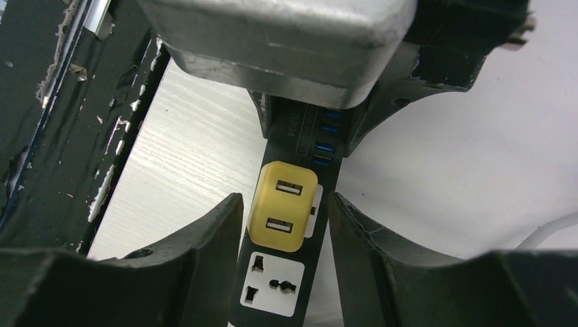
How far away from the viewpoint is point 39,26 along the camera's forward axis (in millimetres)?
213

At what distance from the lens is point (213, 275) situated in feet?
0.292

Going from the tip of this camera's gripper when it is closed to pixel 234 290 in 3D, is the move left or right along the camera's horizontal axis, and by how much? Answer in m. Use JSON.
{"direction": "left", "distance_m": 0.031}

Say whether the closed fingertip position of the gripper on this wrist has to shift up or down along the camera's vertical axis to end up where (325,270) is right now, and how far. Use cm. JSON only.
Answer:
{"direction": "down", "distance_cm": 6.4}

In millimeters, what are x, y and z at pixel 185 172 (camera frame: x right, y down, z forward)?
(-76, 6, 221)

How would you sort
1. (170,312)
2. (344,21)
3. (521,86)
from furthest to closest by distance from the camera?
(521,86), (170,312), (344,21)

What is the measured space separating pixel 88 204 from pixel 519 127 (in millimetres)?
329

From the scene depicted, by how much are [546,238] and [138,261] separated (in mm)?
280

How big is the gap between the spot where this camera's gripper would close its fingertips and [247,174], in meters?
0.078

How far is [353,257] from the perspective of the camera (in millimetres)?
89

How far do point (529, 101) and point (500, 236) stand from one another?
0.339ft

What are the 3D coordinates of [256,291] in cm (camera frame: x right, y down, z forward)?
(-1.9, 7.9, 18.2)

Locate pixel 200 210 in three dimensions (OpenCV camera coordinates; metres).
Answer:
(-0.066, 0.035, 0.223)

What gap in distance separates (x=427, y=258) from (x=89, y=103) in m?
0.244

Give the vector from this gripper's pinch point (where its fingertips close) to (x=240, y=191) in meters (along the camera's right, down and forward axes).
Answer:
(-0.033, 0.003, 0.072)

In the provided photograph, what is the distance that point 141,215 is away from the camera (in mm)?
223

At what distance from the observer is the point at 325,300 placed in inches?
8.85

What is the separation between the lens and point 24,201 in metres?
0.221

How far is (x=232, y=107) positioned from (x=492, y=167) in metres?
0.200

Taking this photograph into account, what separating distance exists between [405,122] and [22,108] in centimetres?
28.3

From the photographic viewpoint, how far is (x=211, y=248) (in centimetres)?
8.8

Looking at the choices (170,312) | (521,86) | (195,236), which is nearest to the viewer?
(170,312)

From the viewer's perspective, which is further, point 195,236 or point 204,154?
point 204,154

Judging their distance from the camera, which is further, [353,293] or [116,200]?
[116,200]

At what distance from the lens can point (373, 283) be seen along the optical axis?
2.68 inches

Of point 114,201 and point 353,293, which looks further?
point 114,201

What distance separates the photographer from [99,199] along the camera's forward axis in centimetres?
22.3
